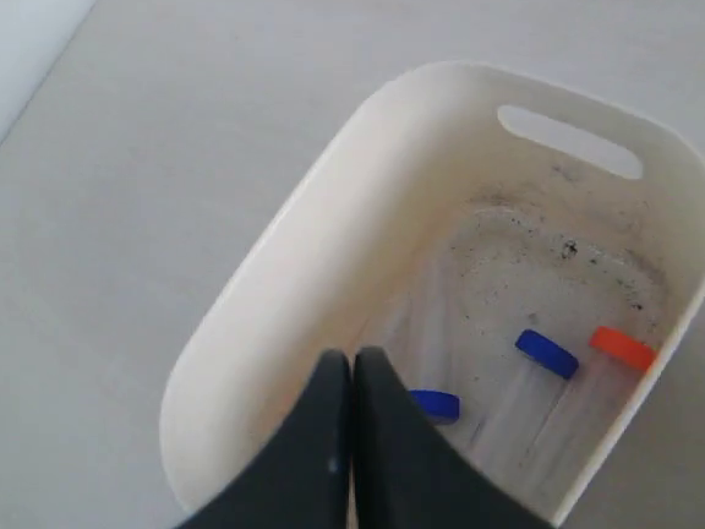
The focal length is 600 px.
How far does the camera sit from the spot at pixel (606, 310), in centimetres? Close to 34.4 centimetres.
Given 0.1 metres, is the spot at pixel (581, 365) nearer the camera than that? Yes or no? No
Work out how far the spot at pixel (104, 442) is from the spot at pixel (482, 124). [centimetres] Just about 34.8 centimetres.
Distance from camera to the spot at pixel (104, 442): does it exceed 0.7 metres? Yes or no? No
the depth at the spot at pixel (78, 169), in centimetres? Somewhere near 55.4 centimetres.
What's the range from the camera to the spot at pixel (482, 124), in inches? 11.7 inches from the camera.
